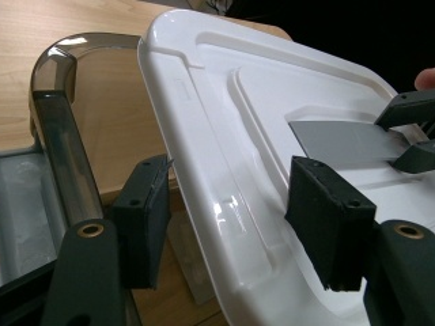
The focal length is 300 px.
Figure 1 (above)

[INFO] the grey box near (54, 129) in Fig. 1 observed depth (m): 0.092
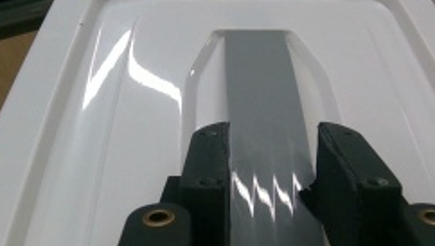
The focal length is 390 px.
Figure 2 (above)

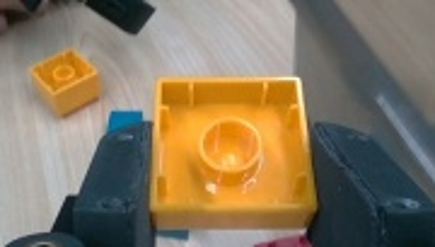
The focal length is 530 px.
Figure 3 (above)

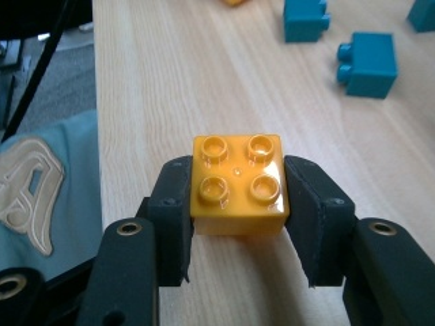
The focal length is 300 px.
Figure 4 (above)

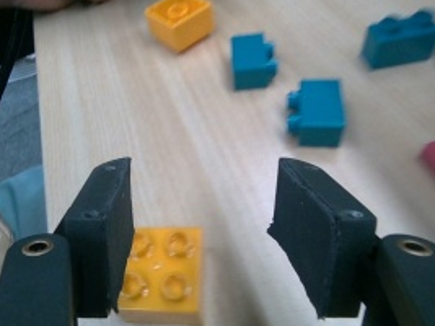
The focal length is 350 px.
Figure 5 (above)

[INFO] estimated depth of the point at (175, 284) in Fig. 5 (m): 0.122
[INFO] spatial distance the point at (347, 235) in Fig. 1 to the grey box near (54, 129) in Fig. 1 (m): 0.091
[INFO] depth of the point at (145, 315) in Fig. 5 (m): 0.123
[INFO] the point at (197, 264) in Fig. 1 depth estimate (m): 0.226
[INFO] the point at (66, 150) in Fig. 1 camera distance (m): 0.090
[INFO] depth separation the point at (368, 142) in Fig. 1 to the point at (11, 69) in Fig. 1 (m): 0.035
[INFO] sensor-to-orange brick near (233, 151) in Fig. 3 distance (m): 0.099
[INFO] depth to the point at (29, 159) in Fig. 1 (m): 0.104
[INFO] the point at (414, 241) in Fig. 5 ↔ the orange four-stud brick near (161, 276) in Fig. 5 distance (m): 0.080
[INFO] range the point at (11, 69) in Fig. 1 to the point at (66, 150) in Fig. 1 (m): 0.207
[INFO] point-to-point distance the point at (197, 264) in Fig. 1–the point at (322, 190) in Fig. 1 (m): 0.168
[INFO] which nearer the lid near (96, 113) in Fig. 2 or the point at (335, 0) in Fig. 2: lid near (96, 113) in Fig. 2
